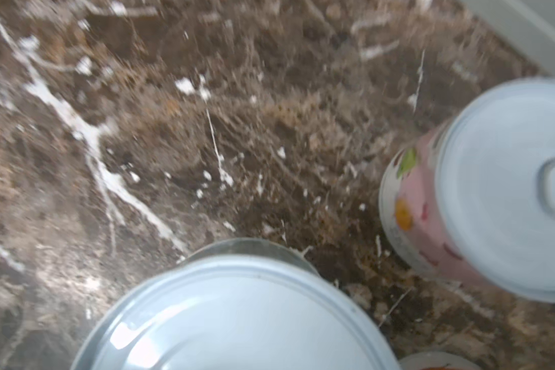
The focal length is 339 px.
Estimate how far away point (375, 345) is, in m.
0.070
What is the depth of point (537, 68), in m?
0.187
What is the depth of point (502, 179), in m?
0.124
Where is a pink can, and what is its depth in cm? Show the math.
Position in the image: (528, 193)
Opposite edges: (503, 289), (550, 78)
Span in the image = √((550 − 503)² + (289 − 78)²) = 216 px
Physical span ≈ 7.5 cm
Distance = focal length × physical span ÷ span in the image = 339 × 7.5 ÷ 216 = 11.8 cm
